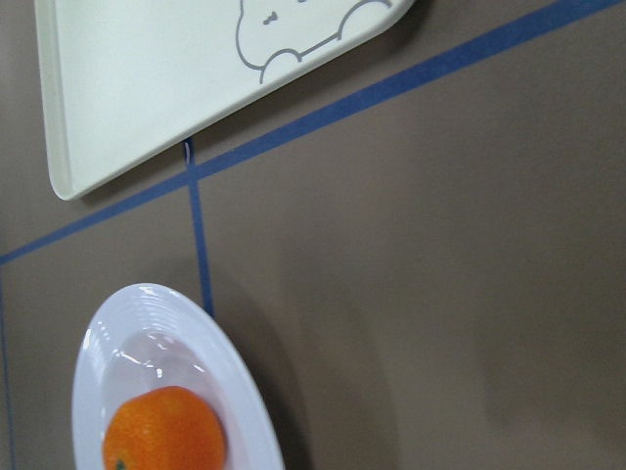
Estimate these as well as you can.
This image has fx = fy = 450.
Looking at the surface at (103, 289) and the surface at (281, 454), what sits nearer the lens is the surface at (281, 454).
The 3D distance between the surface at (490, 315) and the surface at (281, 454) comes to 0.148 m.
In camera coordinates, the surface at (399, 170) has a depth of 0.208 m.
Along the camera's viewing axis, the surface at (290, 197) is 0.249 m out.
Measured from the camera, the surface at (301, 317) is 0.245 m away.
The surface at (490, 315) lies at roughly 0.182 m from the camera.
